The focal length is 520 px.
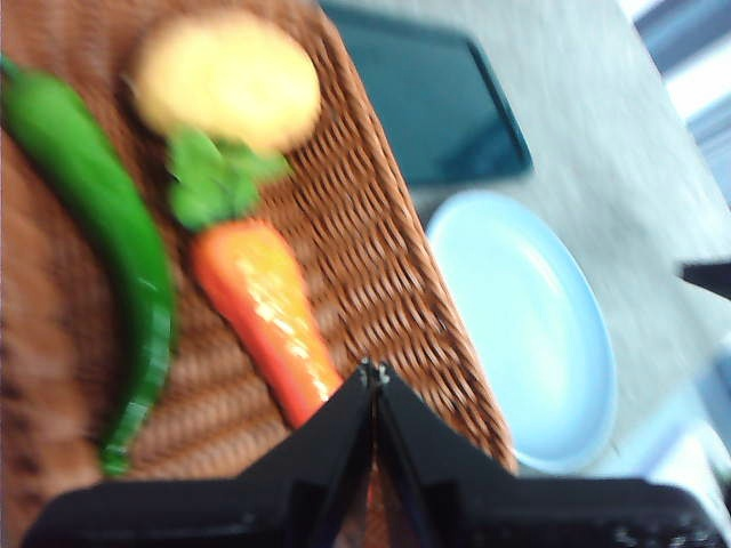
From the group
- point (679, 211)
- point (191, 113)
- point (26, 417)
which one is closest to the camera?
point (26, 417)

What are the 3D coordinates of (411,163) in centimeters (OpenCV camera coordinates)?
(2.8, -8.3, 38.8)

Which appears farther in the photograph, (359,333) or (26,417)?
(359,333)

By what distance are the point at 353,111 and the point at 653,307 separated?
0.428 meters

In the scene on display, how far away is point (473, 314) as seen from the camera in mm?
370

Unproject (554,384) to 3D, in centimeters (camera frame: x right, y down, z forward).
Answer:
(13.8, 8.4, 39.9)

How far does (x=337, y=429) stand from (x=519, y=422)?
29.3 centimetres

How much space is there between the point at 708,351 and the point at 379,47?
0.500 m

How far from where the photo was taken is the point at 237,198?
0.745 ft

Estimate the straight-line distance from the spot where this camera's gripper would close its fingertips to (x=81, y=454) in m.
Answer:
0.104

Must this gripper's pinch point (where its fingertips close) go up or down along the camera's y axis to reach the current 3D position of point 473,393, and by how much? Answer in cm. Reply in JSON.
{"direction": "down", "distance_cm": 3.2}

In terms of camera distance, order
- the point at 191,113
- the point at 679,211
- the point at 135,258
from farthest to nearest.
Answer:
1. the point at 679,211
2. the point at 191,113
3. the point at 135,258

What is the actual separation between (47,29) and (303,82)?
0.114m

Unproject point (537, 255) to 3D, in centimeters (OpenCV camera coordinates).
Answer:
(14.1, -1.7, 44.8)

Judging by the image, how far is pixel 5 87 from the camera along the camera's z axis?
203 millimetres

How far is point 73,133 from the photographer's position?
0.206 m

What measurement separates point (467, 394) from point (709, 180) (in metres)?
0.799

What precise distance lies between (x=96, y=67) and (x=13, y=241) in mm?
119

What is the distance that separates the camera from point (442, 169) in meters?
0.409

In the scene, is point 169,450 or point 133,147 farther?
point 133,147

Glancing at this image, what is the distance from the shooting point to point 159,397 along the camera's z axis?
215 mm

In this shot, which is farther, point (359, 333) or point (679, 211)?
point (679, 211)

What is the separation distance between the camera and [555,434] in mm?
374

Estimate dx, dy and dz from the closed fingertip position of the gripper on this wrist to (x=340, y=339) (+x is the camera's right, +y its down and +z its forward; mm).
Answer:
(-18, 8, 147)

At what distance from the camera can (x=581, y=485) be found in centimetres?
5.6

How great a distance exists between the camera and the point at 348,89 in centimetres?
28.5

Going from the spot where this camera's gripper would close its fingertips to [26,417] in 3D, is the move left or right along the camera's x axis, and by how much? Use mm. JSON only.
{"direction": "left", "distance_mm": 100}
